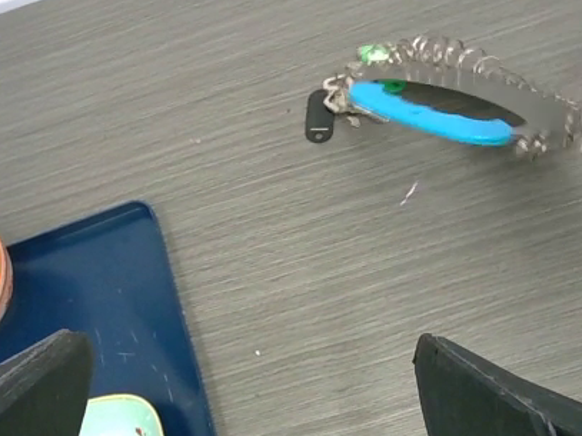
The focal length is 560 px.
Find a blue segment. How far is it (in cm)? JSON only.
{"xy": [368, 95], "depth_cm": 37.6}
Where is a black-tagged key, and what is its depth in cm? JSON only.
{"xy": [319, 119], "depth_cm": 44.5}
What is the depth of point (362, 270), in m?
0.394
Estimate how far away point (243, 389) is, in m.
0.377
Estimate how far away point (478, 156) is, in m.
0.410
